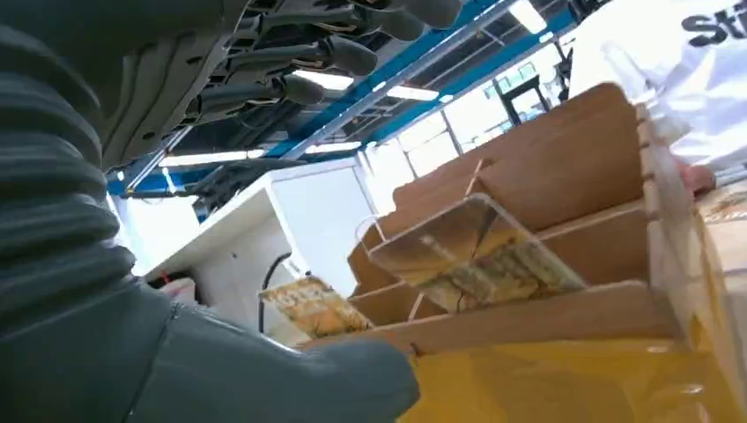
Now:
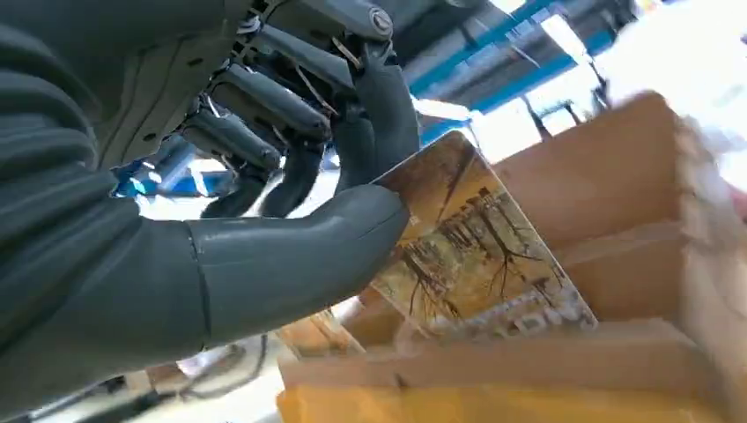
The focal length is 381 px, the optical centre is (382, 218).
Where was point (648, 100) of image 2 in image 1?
[610, 93]
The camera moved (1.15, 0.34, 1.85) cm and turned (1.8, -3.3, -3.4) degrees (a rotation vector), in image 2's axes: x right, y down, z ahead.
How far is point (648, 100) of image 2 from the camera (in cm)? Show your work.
Same point in image 1: (610, 93)
Lens distortion: small
Corrected for the turn = (610, 93) rotated by (-1.8, 3.3, 3.4) degrees = (646, 116)
Shift in y = 116 − 100 = 16 px
Pixels from centre = 116 − 218 = -102 px
Depth = (focal length × move down − pixels from centre × move ahead) ÷ shift = (381 × 0.34 − (-102) × 1.85) ÷ 16 = (129.54 − (-188.7)) ÷ 16 = 318.24 ÷ 16 = 19.9 cm
